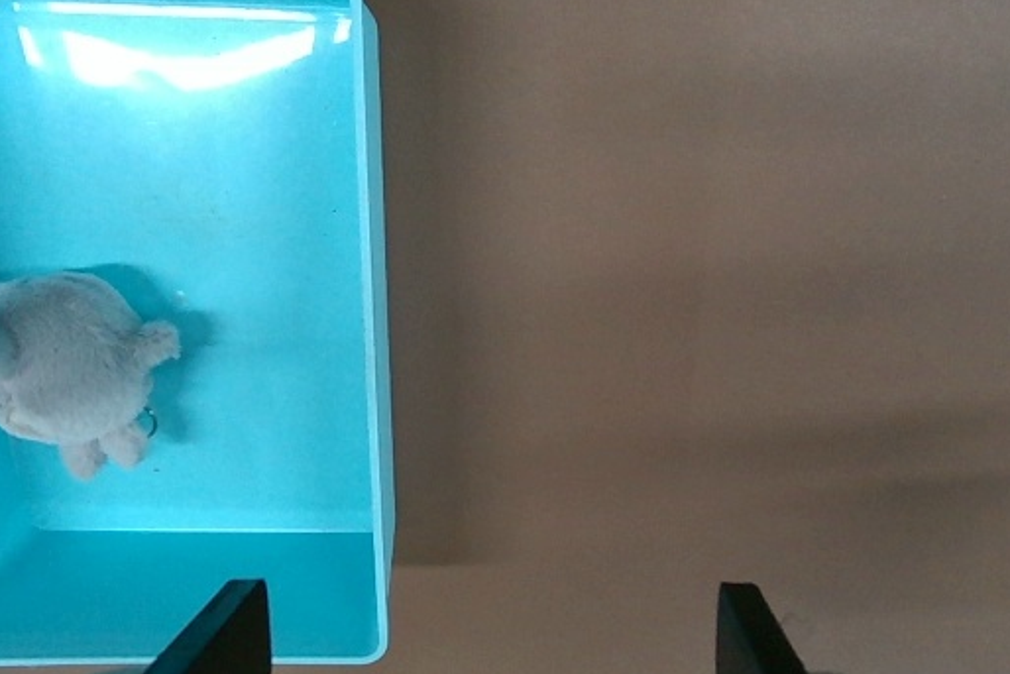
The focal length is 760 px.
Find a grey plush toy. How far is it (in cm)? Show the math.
Pixel: (56, 358)
Edge pixels: (6, 431), (104, 281)
Size in pixels = √((104 - 6)² + (431 - 281)²) = 179 px
Real size ≈ 8.4 cm
Distance from the camera = focal length · real size / size in pixels = 760 · 8.4 / 179 = 35.7 cm
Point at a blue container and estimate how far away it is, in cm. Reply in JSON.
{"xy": [156, 124], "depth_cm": 38.2}
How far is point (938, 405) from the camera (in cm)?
46.4
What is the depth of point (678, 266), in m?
0.424
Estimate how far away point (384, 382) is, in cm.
37.9
